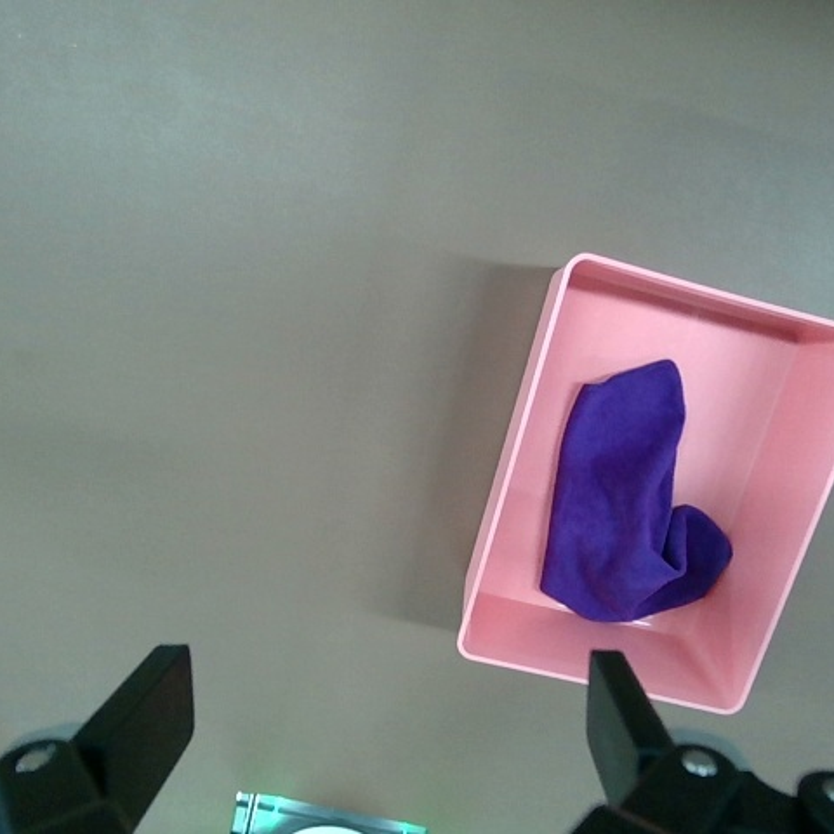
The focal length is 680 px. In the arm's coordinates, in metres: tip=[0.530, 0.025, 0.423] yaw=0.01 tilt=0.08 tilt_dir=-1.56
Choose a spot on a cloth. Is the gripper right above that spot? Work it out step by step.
Cloth: pixel (619, 504)
Going straight down, the gripper lands at: (424, 391)
Error right in the picture ≈ 0.166 m
Error up in the picture ≈ -0.097 m
Picture right, in the arm's axes = (cos(yaw), sin(yaw)) = (cos(0.01), sin(0.01)) = (1.000, 0.010)
Picture up, in the arm's axes = (-sin(yaw), cos(yaw)) = (-0.010, 1.000)
Move = error right * picture right + error up * picture up = 0.166 * (1.000, 0.010) + (-0.097) * (-0.010, 1.000) = (0.167, -0.095) m
Target = tip + move = (0.530, 0.025) + (0.167, -0.095) = (0.697, -0.070) m
Length of the move = sqrt(0.167^2 + (-0.095)^2) = 0.192 m
Lined up (within 0.02 m)? 0.192 >= 0.02, so no
